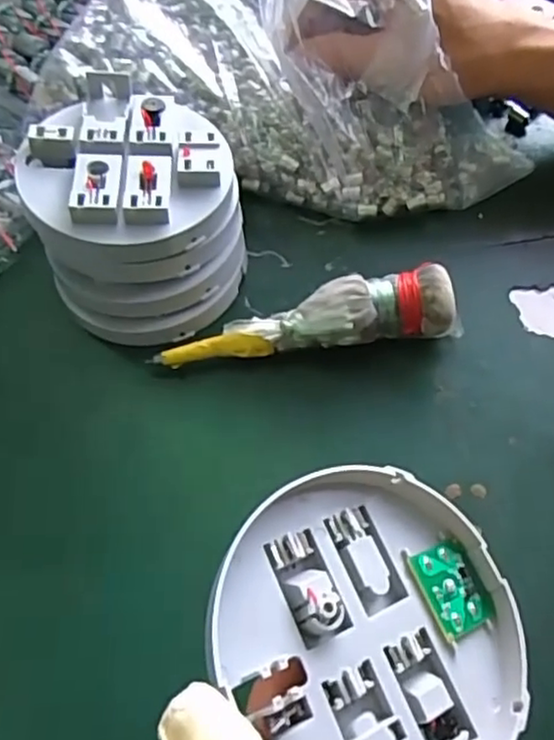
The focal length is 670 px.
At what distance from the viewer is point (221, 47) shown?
0.425 m

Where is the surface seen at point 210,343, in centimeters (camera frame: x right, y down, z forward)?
(-3.3, -1.4, 34.3)

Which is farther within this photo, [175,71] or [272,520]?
[175,71]

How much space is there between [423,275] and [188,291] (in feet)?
0.394

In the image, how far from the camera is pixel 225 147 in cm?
33.2

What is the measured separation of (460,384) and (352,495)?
0.375ft

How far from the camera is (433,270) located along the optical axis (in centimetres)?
32.4

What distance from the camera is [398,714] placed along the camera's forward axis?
0.217m

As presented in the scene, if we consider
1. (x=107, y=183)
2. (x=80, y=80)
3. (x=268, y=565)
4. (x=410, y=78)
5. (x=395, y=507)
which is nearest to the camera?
(x=268, y=565)

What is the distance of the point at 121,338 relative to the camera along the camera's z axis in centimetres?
35.9

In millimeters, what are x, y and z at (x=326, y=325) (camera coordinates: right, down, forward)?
(25, -22, 324)

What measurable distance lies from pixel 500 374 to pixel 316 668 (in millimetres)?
180

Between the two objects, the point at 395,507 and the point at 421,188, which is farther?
the point at 421,188

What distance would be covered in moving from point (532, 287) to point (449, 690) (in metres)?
0.218

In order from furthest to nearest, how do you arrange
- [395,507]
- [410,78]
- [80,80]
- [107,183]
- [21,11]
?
[21,11]
[80,80]
[410,78]
[107,183]
[395,507]

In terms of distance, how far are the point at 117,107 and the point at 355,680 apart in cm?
29.8

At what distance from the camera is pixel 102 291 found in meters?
0.338

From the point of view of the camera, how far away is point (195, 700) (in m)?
0.187

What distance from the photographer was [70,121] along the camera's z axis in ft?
1.105

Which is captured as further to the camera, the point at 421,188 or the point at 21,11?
the point at 21,11

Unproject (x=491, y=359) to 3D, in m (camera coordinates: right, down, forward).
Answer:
(0.111, -0.006, 0.338)

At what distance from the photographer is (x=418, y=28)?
0.339 metres

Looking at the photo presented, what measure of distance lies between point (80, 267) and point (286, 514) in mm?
171
